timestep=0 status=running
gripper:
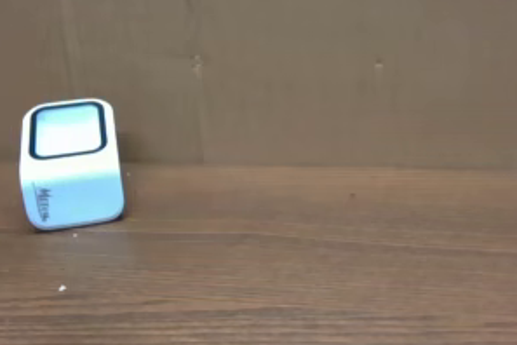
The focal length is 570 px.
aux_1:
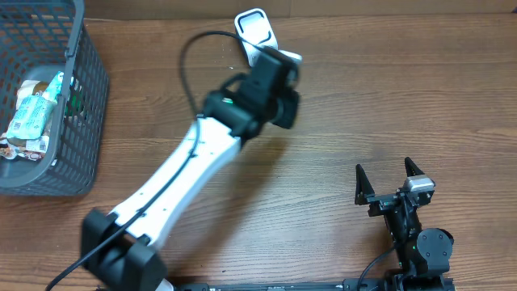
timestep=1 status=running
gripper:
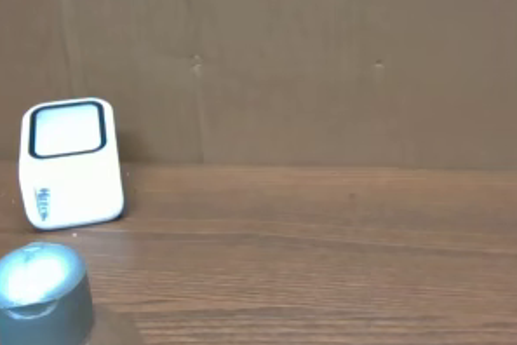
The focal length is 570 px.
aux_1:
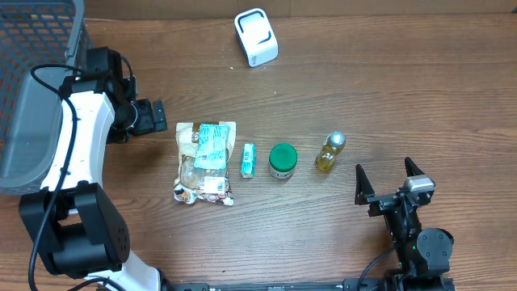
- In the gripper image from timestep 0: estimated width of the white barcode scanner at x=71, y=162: 89 mm
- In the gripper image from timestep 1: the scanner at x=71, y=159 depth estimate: 517 mm
